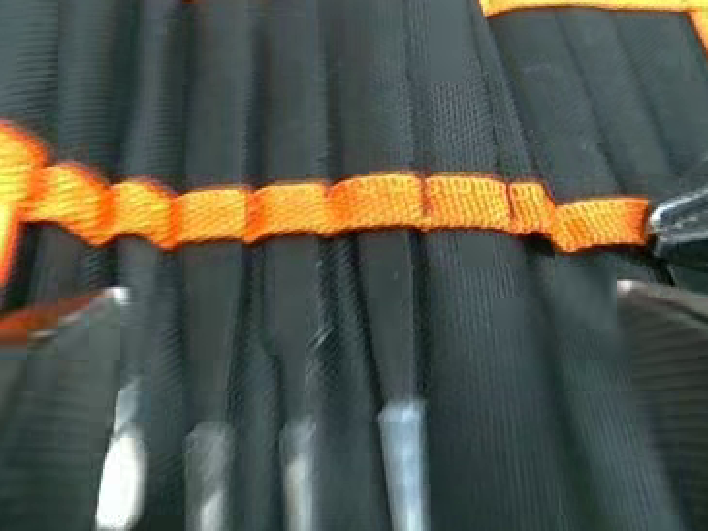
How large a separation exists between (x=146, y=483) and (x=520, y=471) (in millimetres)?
58

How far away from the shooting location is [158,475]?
11.6cm

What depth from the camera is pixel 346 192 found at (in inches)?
5.60

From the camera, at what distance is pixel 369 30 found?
0.525 feet

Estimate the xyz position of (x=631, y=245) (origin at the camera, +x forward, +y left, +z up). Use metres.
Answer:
(0.151, -0.053, 0.004)

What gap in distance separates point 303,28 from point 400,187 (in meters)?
0.047

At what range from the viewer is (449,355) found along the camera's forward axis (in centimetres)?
13.0

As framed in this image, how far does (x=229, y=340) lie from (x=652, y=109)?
11.0 centimetres

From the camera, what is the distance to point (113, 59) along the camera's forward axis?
143 millimetres

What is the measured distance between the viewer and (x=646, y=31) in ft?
0.620

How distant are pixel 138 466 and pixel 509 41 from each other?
12.6cm

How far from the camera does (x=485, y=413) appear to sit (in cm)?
12.7

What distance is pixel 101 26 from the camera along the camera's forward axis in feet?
0.464

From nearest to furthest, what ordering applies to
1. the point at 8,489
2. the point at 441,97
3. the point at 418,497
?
the point at 8,489 → the point at 418,497 → the point at 441,97

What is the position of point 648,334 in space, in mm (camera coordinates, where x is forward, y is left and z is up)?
(98, -37, -9)

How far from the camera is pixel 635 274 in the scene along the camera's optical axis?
0.488ft

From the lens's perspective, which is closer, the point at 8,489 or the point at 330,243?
the point at 8,489

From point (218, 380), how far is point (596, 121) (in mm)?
101

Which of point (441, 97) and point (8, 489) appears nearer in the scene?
point (8, 489)

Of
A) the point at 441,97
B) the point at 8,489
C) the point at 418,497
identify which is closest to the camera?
the point at 8,489

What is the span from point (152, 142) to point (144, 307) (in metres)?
0.035

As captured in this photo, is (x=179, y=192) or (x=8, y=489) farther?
(x=179, y=192)

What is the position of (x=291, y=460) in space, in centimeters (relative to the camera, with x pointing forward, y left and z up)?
(12.0, 1.0, -3.0)
